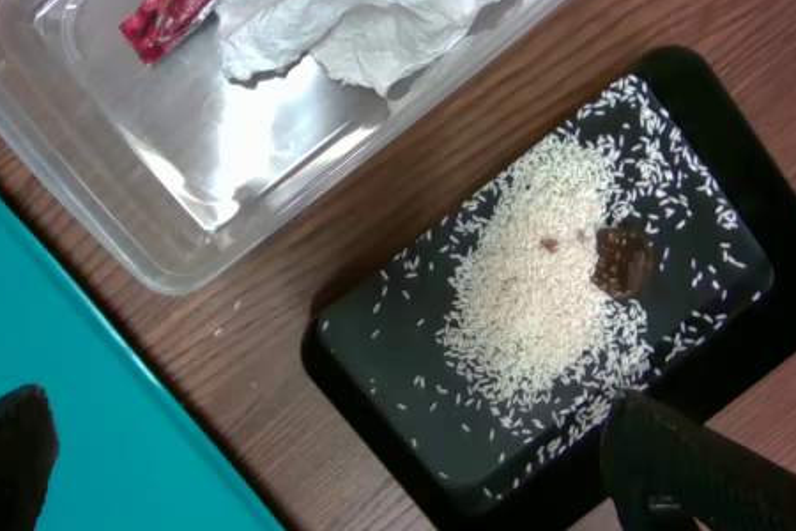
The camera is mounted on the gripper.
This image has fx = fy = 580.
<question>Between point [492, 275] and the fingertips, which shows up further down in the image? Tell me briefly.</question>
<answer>In the image, the fingertips appear further down.</answer>
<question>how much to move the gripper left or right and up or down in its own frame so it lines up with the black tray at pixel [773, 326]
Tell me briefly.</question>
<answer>Go 10.7 in to the right and 5.4 in down.</answer>
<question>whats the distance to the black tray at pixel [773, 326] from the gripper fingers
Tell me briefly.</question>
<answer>The gap is 14.6 in.</answer>
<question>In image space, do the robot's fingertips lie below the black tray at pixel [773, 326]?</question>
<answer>Yes.</answer>
